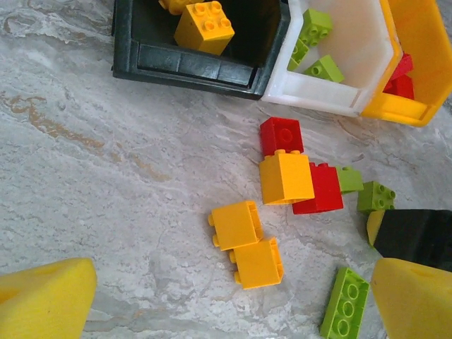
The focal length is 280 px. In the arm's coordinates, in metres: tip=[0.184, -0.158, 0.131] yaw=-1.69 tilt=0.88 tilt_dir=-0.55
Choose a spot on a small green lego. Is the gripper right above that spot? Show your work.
Small green lego: at (344, 313)
Where the gripper would land: (156, 269)
Error right in the image ≈ 0.160 m
Error up in the image ≈ -0.037 m
Image right, in the arm's axes = (cos(yaw), sin(yaw)) = (cos(-1.69), sin(-1.69)) = (-0.119, -0.993)
Image up, in the arm's axes = (-sin(yaw), cos(yaw)) = (0.993, -0.119)
Move = error right × image right + error up × image up = 0.160 × (-0.119, -0.993) + (-0.037) × (0.993, -0.119) = (-0.056, -0.154) m
New position = tip + move = (0.184, -0.158) + (-0.056, -0.154) = (0.128, -0.312) m
Length of the move = √((-0.056)² + (-0.154)²) = 0.164 m
Lined up (within 0.02 m)? 0.164 ≥ 0.02, so no
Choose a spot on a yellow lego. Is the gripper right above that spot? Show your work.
Yellow lego: at (205, 30)
Where the gripper would land: (156, 269)
Error right in the image ≈ 0.011 m
Error up in the image ≈ 0.176 m
Image right, in the arm's axes = (cos(yaw), sin(yaw)) = (cos(-1.69), sin(-1.69)) = (-0.119, -0.993)
Image up, in the arm's axes = (-sin(yaw), cos(yaw)) = (0.993, -0.119)
Move = error right × image right + error up × image up = 0.011 × (-0.119, -0.993) + 0.176 × (0.993, -0.119) = (0.173, -0.032) m
New position = tip + move = (0.184, -0.158) + (0.173, -0.032) = (0.357, -0.190) m
Length of the move = √(0.173² + (-0.032)²) = 0.176 m
Lined up (within 0.02 m)? 0.176 ≥ 0.02, so no
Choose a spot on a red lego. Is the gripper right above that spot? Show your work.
Red lego: at (327, 200)
Where the gripper would land: (156, 269)
Error right in the image ≈ 0.133 m
Error up in the image ≈ 0.055 m
Image right, in the arm's axes = (cos(yaw), sin(yaw)) = (cos(-1.69), sin(-1.69)) = (-0.119, -0.993)
Image up, in the arm's axes = (-sin(yaw), cos(yaw)) = (0.993, -0.119)
Move = error right × image right + error up × image up = 0.133 × (-0.119, -0.993) + 0.055 × (0.993, -0.119) = (0.039, -0.139) m
New position = tip + move = (0.184, -0.158) + (0.039, -0.139) = (0.223, -0.297) m
Length of the move = √(0.039² + (-0.139)²) = 0.144 m
Lined up (within 0.02 m)? 0.144 ≥ 0.02, so no
